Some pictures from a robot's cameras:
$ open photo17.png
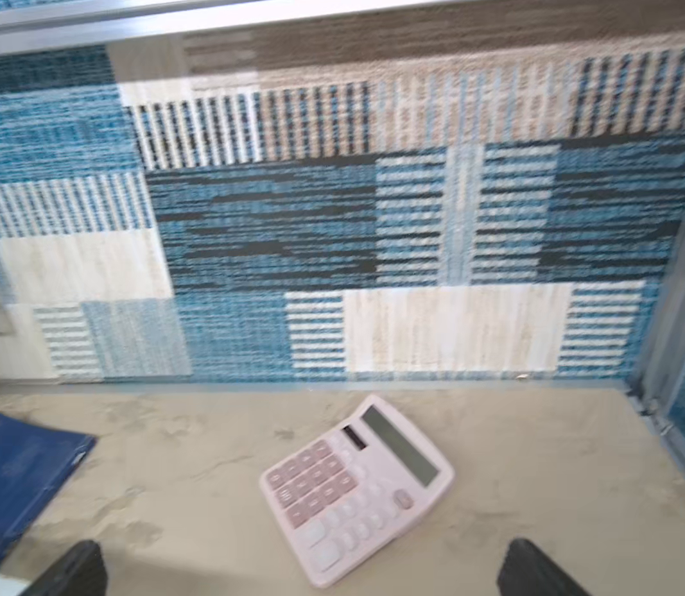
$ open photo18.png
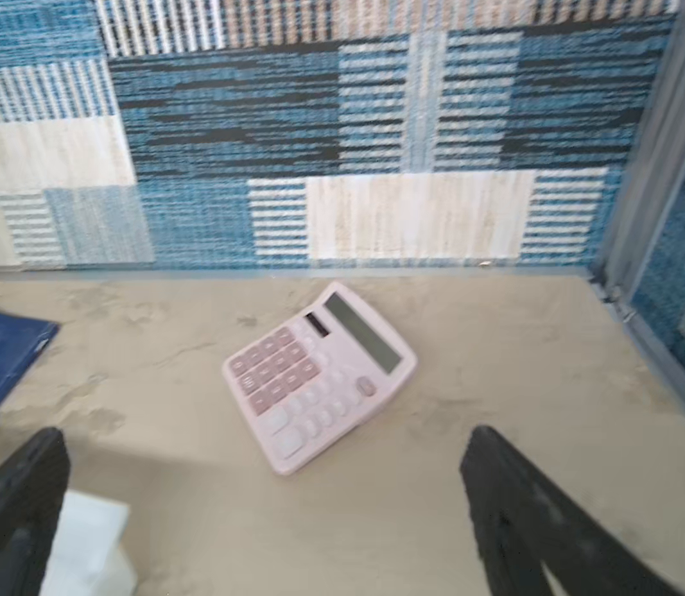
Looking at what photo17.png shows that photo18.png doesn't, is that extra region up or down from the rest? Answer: Up.
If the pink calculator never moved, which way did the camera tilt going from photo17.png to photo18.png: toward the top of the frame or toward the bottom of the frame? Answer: Toward the bottom of the frame.
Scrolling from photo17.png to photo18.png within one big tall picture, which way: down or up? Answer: Down.
